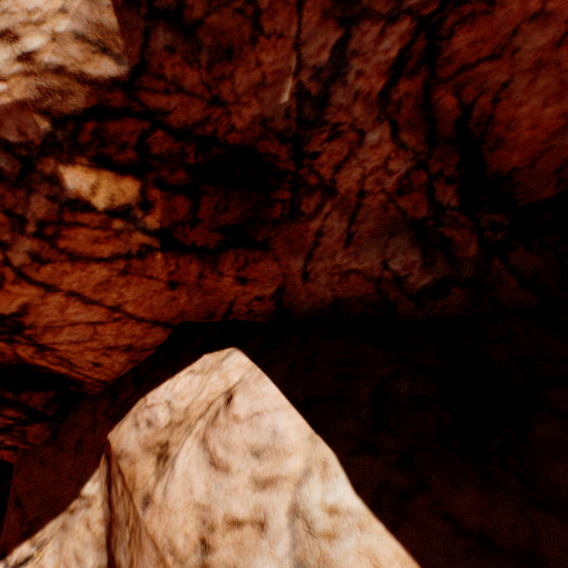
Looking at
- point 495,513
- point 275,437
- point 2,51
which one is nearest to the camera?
point 495,513

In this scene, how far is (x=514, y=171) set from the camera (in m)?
4.22

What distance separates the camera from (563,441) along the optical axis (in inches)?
107

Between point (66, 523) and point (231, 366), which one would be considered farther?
point (66, 523)

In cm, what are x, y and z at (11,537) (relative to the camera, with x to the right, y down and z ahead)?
(-489, 455, 510)

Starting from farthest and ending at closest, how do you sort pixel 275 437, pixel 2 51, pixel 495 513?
1. pixel 2 51
2. pixel 275 437
3. pixel 495 513

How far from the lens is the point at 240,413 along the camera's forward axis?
3611 mm

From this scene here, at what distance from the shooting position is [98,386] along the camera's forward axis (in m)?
5.73

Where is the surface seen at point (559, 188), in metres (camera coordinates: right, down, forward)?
(4.12, -1.43, 4.25)

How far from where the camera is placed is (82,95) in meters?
3.64

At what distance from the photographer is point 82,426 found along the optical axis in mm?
5617

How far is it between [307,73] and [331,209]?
1.88 meters

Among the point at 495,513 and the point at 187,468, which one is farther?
the point at 187,468

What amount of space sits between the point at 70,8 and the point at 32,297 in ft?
12.6

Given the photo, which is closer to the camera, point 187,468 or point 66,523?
point 187,468

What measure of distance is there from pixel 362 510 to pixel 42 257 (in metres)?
4.96

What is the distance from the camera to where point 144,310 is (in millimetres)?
4828

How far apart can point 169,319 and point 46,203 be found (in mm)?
2454

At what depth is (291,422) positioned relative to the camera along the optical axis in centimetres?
339

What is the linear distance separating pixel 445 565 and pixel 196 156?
5.45 metres

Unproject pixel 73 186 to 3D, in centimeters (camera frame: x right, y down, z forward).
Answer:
(-273, -126, 367)

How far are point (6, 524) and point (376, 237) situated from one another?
8511mm

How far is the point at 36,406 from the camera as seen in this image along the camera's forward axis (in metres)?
5.64
